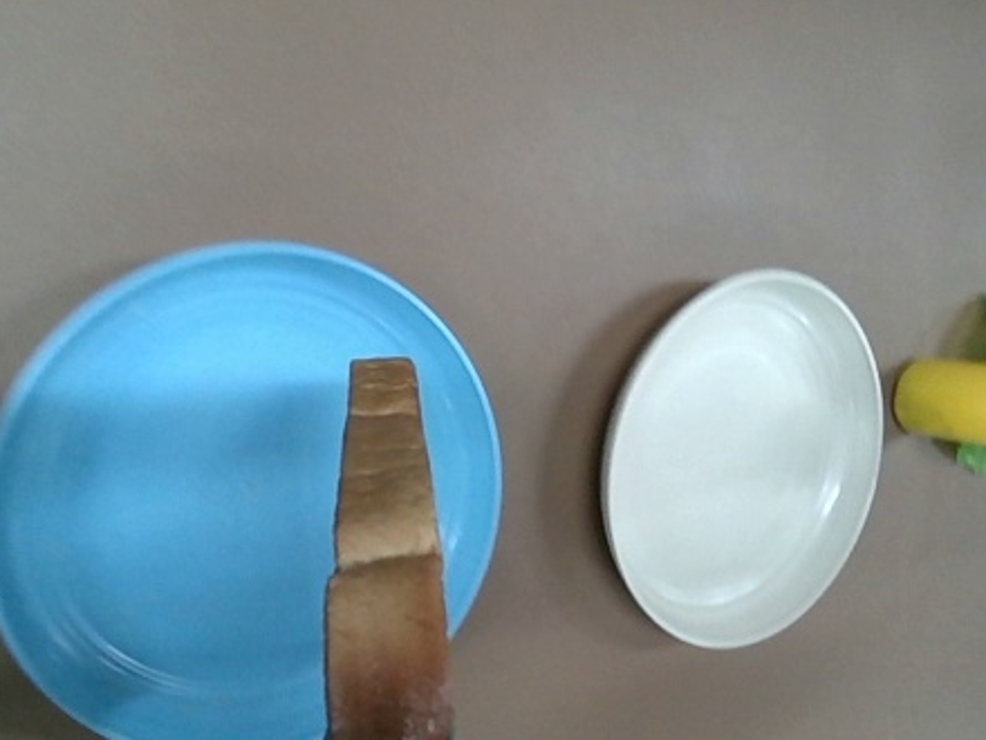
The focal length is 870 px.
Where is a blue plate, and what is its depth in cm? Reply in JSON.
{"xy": [155, 505], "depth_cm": 32.2}
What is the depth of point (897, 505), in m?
0.559
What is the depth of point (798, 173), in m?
0.468
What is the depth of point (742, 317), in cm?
45.3
